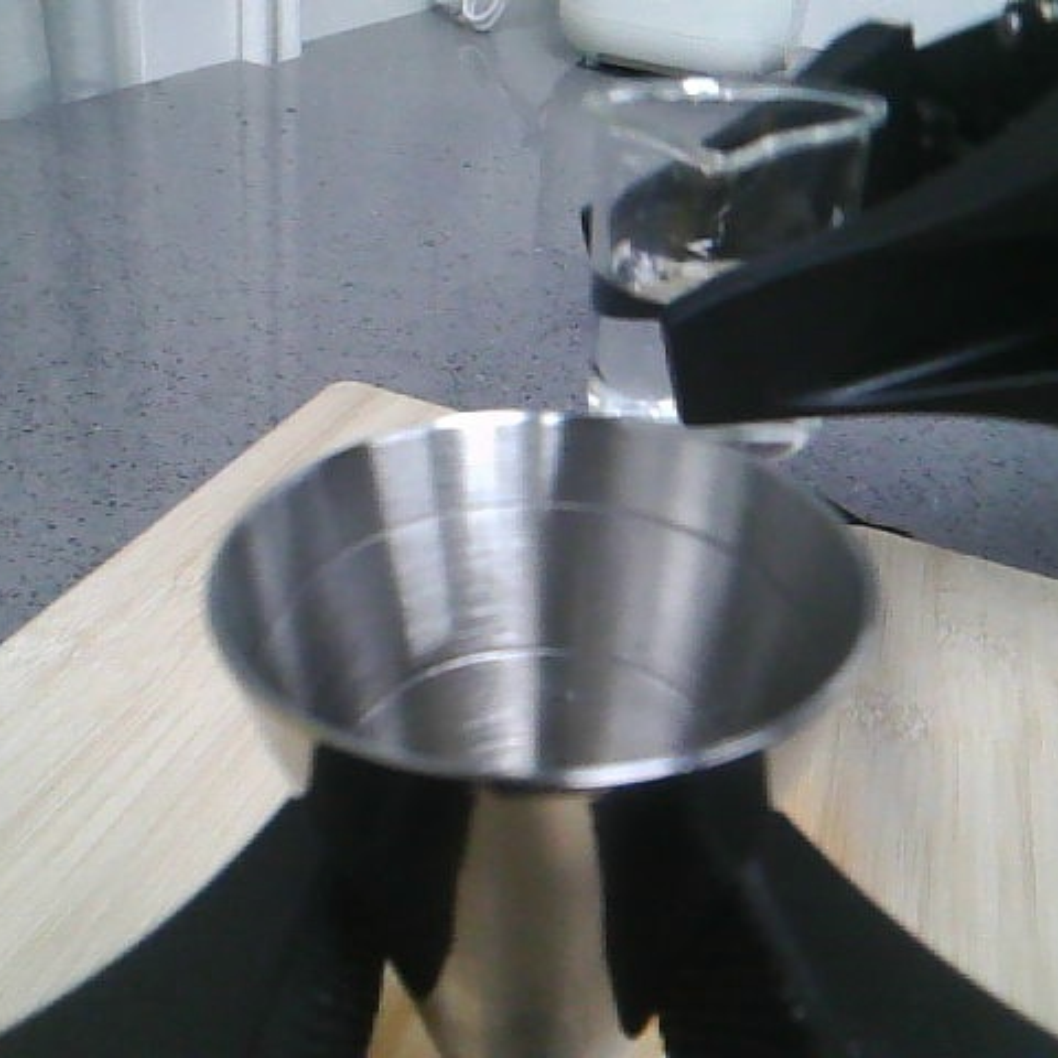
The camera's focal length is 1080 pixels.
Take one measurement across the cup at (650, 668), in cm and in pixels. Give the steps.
Physical size ≈ 4.2 cm
Edges: (320, 834), (862, 562)
Size in the image = √((862 - 320)² + (834 - 562)²) = 606 px
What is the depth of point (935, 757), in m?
0.249
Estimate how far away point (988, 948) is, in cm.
20.7
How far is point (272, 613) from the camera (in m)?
0.086
